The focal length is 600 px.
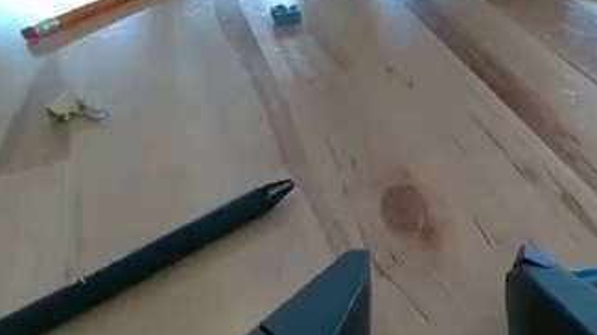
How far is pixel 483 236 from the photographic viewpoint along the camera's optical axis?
192mm

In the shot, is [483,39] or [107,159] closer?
[107,159]

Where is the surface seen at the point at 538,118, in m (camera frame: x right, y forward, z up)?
(0.100, 0.238, 0.020)

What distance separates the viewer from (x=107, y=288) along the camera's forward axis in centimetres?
19.6

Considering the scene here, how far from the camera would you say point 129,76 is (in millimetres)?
316

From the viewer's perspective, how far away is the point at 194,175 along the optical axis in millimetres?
242

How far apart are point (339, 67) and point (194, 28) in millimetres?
103

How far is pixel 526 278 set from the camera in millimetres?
88

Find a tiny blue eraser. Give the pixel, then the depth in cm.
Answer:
(286, 15), 33.9 cm

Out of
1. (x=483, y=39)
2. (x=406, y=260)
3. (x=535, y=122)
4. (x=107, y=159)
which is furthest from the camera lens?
(x=483, y=39)

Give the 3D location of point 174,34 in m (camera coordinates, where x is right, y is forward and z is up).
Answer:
(-0.068, 0.350, 0.075)

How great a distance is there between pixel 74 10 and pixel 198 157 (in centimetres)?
18.4

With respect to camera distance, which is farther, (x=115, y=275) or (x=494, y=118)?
(x=494, y=118)

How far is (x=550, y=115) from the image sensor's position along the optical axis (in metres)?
0.239

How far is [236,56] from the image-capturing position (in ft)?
1.049

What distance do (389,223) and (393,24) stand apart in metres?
0.156

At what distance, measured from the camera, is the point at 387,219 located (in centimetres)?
20.6

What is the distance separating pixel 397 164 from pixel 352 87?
6.3 cm
